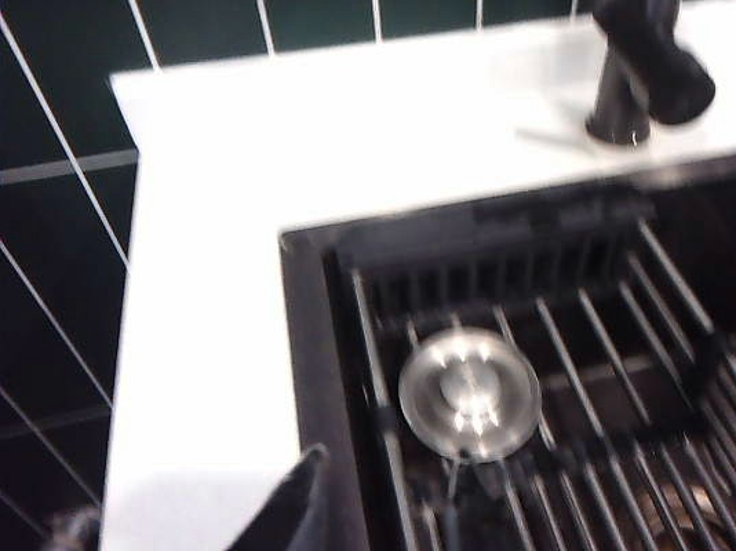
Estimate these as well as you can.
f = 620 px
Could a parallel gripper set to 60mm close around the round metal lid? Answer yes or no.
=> No
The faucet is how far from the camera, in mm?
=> 370mm
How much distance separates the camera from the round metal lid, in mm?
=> 377mm
